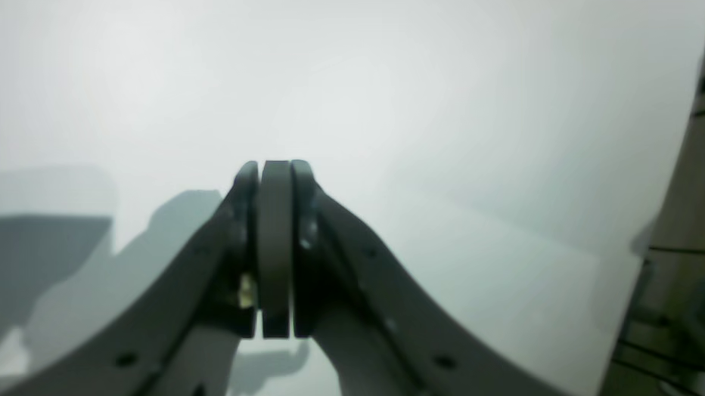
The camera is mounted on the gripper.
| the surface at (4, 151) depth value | 12.6 centimeters |
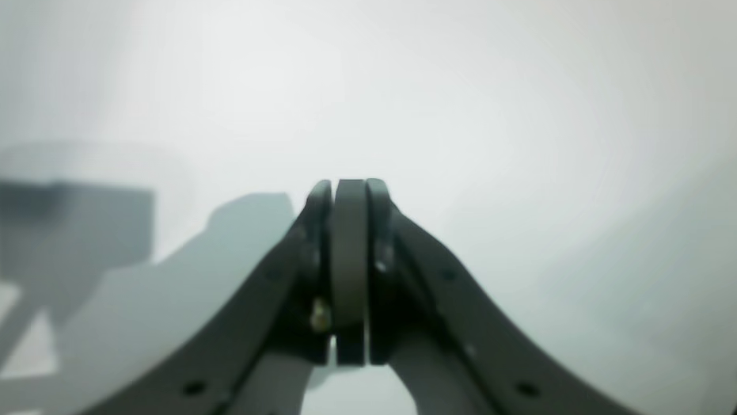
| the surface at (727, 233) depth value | 28.5 centimeters |
